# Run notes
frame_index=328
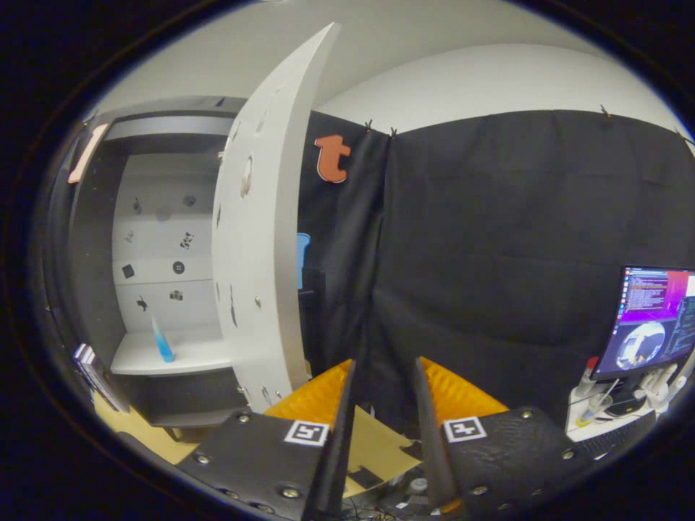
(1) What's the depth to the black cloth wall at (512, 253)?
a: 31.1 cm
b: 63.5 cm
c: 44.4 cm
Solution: b
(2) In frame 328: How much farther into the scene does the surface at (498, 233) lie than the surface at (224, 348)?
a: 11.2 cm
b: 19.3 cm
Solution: b
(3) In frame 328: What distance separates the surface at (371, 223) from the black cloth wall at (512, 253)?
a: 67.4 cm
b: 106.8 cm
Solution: a
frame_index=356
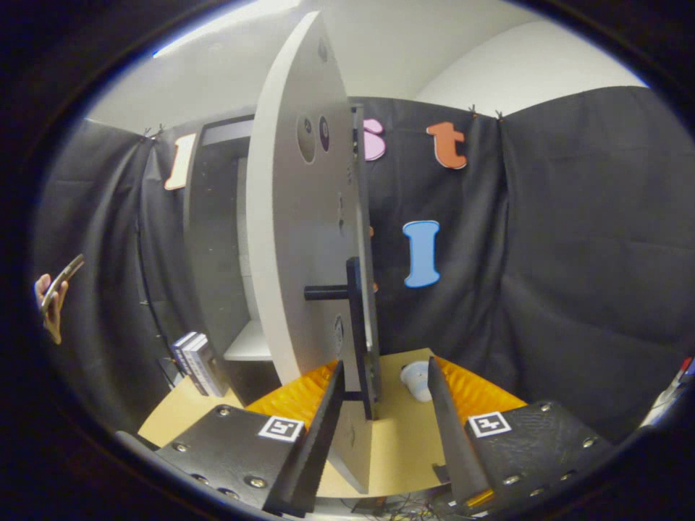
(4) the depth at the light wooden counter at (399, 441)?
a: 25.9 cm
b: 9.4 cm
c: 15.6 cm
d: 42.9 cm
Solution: d
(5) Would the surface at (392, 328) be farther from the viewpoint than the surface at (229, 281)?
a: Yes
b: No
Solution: a
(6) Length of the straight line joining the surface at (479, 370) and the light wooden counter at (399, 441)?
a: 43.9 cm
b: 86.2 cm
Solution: b
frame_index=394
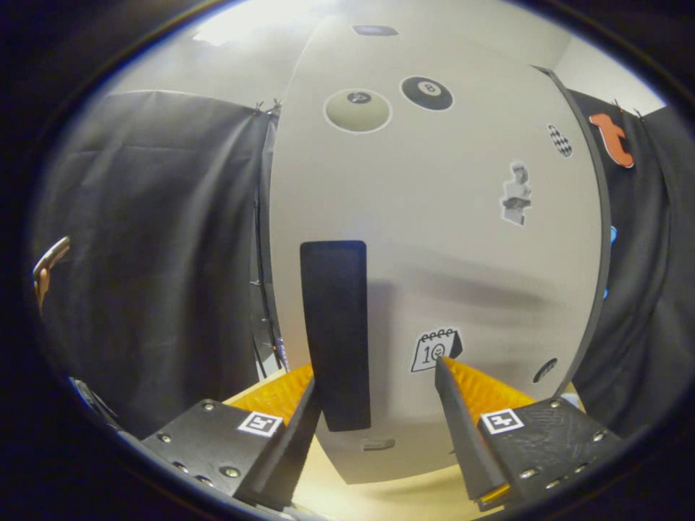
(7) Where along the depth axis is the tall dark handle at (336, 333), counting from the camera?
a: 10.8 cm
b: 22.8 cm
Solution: a
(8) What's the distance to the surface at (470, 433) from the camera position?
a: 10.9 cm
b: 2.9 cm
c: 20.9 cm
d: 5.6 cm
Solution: d
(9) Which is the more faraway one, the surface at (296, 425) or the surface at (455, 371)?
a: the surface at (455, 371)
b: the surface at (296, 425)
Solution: a
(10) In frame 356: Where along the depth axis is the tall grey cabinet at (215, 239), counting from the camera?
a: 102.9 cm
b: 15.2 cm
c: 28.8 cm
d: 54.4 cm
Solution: d
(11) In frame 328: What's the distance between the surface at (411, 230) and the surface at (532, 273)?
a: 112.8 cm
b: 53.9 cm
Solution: b
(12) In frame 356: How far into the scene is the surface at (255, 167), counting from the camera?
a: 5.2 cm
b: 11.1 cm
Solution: b
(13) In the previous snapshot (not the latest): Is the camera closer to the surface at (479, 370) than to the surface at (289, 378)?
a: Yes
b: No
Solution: b
